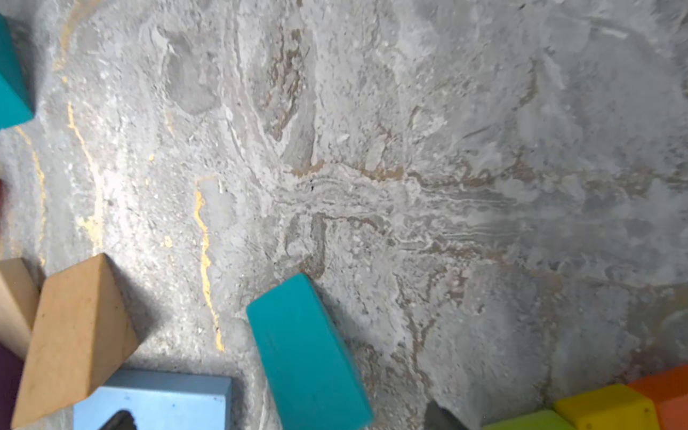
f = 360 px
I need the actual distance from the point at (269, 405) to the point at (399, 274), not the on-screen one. 2.9 in
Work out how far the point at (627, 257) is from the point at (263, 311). 5.9 in
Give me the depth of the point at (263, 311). 5.3 in
